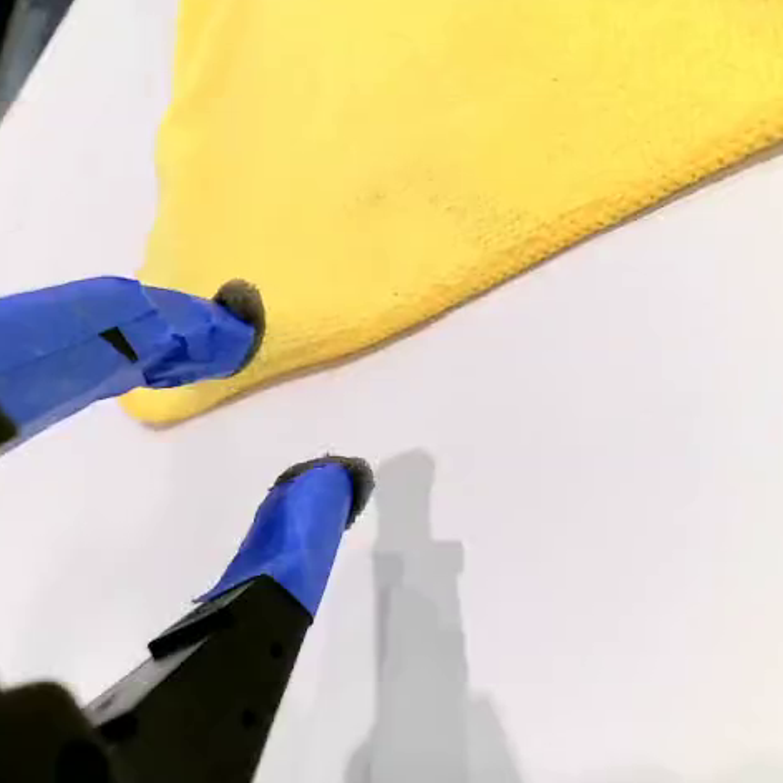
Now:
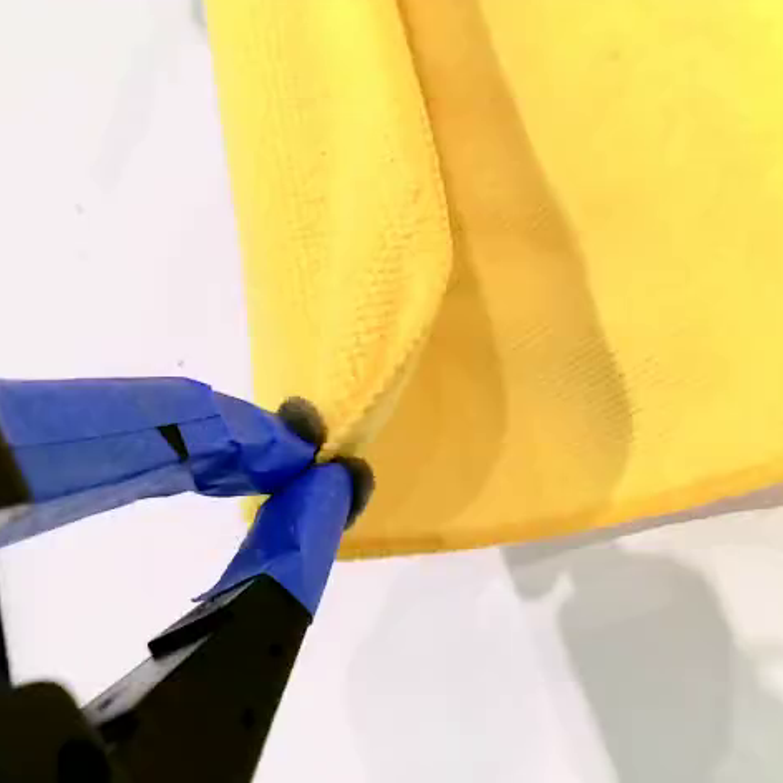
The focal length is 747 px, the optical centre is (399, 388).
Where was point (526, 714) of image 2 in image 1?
[22, 634]
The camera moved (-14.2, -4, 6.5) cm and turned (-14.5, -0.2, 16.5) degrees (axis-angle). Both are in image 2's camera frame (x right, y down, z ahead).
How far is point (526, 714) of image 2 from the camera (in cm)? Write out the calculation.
In image 1: (22, 634)
Lens distortion: small
With the camera's turn undone = (22, 634) rotated by (14.5, 0.2, -16.5) degrees = (103, 527)
Disparity in x = 103 - 526 = -423 px
Pixels from centre = 103 - 399 = -296 px
Depth = (focal length × move right - pixels from centre × move ahead) / disparity = (747 × (-14.2) - (-296) × 6.5) / (-423) = (-10607.4 - (-1924)) / (-423) = -8683.4 / (-423) = 20.5 cm
